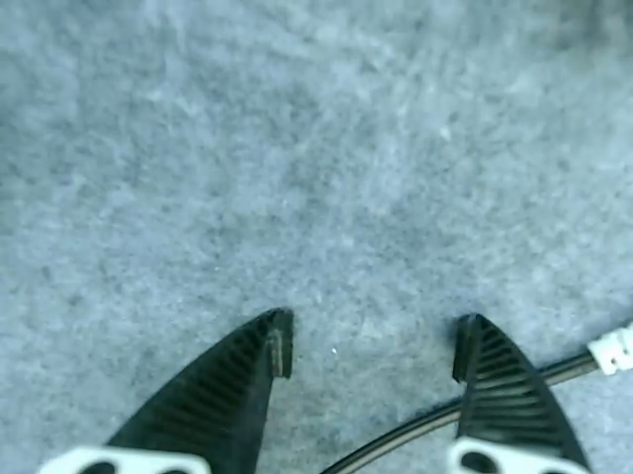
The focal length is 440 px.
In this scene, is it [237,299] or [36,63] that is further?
[237,299]

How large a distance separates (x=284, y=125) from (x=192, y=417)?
6.8 cm

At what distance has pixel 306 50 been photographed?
0.336ft

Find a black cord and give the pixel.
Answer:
(415, 426)

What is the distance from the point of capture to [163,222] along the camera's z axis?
119 millimetres

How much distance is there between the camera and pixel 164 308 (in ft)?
0.424

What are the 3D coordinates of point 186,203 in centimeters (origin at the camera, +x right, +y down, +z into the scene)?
(-3.8, -0.9, 11.7)

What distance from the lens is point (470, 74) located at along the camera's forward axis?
10.3 cm

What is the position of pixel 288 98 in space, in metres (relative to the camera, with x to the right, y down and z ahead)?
(-0.010, -0.033, 0.106)

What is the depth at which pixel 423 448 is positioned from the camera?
144 mm

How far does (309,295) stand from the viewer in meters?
0.127

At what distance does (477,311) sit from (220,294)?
0.073m

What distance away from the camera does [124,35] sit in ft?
0.332

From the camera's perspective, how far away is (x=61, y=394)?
14.2cm

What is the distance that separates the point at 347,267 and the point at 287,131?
0.132 feet

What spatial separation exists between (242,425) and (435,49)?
9.1 centimetres

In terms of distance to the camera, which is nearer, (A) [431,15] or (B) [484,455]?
(B) [484,455]

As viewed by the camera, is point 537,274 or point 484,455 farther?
point 537,274
